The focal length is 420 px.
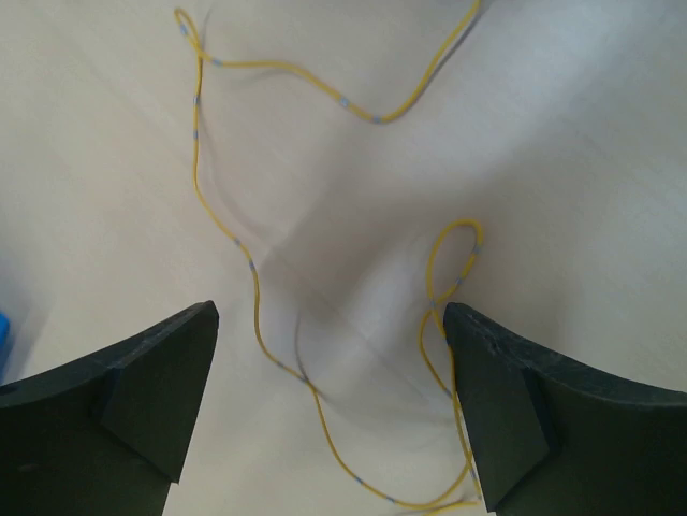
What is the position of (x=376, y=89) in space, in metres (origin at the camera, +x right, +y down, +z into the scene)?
(0.010, -0.059, 0.142)

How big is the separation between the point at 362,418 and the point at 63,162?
0.18 metres

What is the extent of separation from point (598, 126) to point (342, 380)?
5.00 inches

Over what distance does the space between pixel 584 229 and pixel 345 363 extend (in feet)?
0.33

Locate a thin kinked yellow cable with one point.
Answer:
(257,302)

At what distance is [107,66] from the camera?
0.565ft

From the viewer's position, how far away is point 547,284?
0.14 meters

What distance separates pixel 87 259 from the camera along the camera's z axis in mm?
200

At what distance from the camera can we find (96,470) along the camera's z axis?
7.5 centimetres

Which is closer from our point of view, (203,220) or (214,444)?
(203,220)

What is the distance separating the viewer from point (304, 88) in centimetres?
15.0

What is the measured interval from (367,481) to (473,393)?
0.315ft

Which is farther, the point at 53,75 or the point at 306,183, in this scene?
the point at 53,75

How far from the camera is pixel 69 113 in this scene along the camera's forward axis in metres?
0.18

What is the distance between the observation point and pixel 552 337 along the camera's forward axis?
143 millimetres

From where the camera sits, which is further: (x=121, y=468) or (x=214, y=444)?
(x=214, y=444)

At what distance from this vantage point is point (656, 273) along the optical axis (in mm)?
129

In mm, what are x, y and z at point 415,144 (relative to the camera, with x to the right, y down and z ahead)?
(24, -40, 143)
